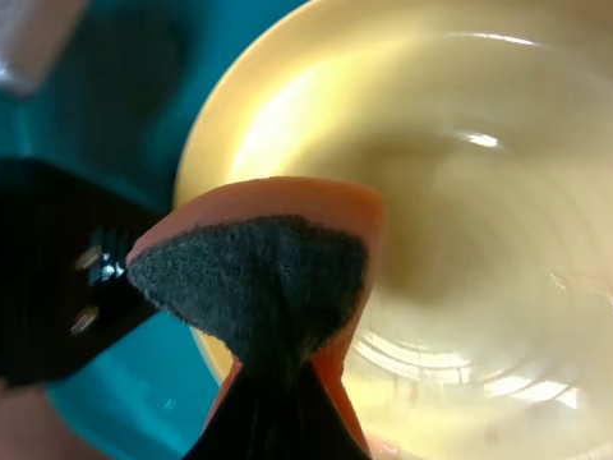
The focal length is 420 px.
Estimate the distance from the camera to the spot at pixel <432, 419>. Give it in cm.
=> 16 cm
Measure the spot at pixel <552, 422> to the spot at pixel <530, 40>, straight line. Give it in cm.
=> 12 cm
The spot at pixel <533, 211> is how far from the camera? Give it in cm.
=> 13 cm
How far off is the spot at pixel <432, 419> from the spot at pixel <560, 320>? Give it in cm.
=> 6 cm
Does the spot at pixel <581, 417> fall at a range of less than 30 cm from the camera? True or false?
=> true
